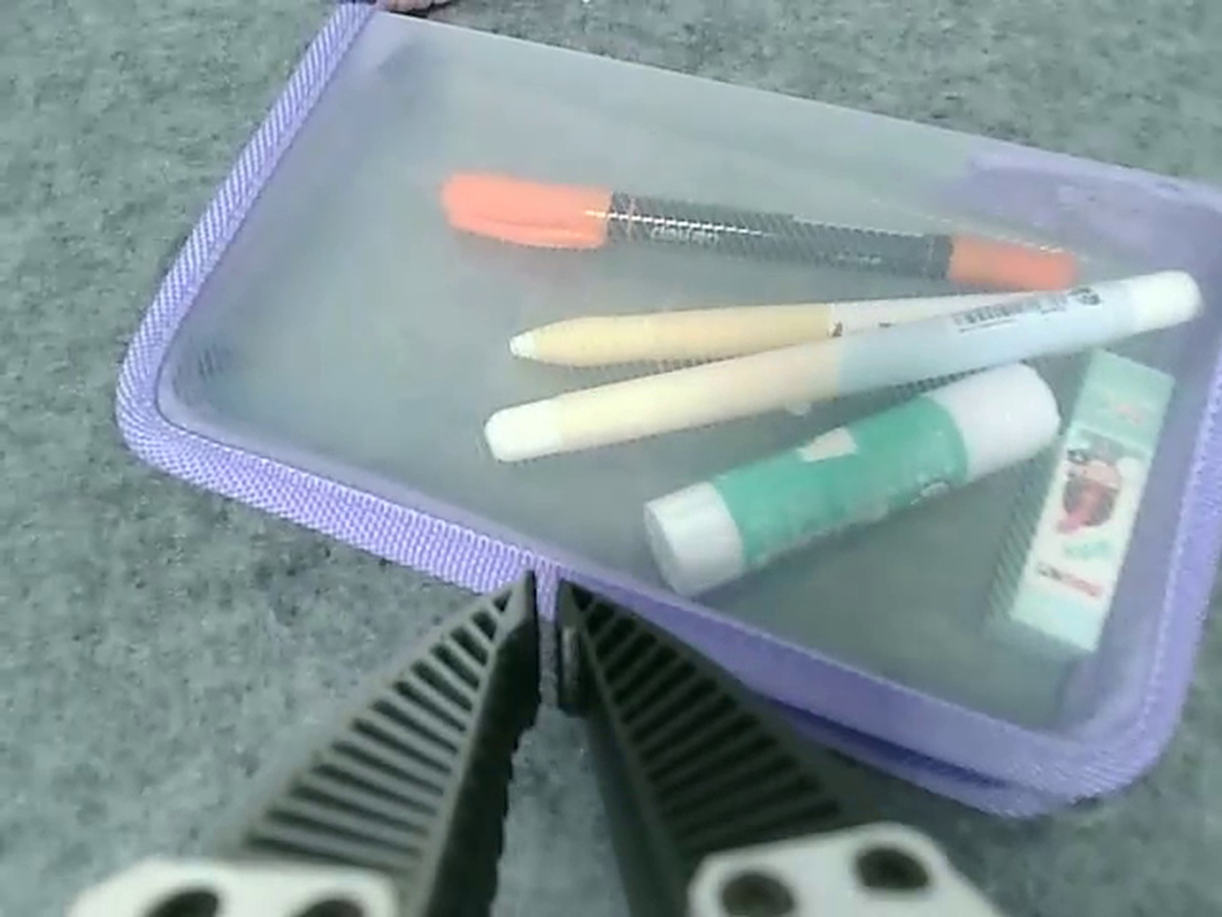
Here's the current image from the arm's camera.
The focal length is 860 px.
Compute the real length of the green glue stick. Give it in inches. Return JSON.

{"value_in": 3.3}

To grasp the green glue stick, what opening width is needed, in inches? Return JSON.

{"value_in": 0.7}

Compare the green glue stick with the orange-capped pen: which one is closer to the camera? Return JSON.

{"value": "green glue stick"}

